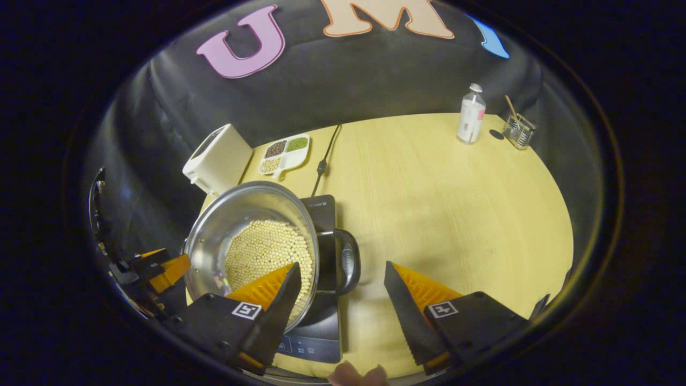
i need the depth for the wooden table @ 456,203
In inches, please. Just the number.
10.3
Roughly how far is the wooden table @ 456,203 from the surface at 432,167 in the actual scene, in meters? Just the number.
0.105
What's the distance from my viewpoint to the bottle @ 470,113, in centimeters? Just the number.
27.2
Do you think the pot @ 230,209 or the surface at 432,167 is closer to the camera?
pot @ 230,209
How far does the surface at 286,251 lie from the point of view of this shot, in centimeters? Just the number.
22.8
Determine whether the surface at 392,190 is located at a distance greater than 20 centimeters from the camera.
yes
